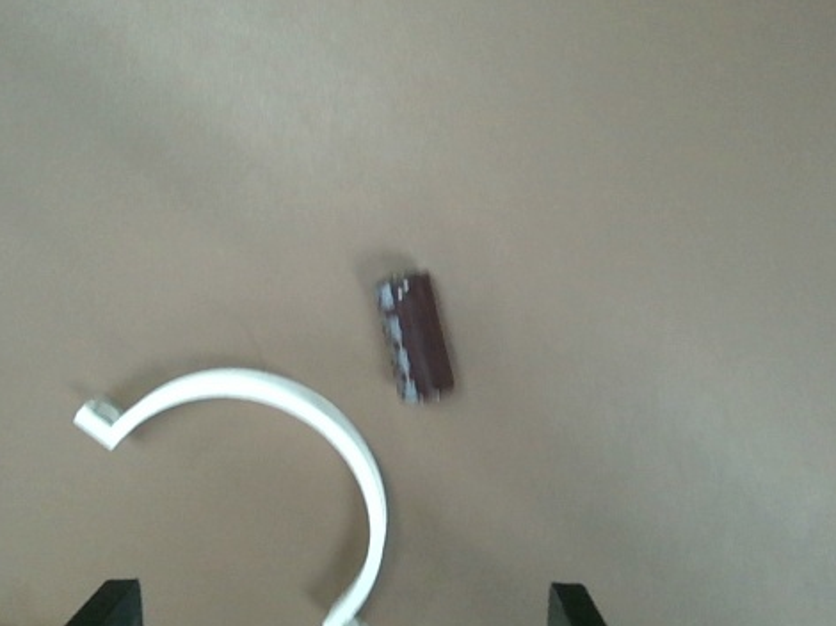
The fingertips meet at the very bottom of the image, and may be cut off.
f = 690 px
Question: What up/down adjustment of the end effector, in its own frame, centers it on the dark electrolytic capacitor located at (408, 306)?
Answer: It's 73 mm up.

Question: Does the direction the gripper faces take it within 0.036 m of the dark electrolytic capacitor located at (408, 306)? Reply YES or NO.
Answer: NO

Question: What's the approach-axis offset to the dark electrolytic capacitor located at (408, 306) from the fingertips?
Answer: 176 mm along the approach axis.

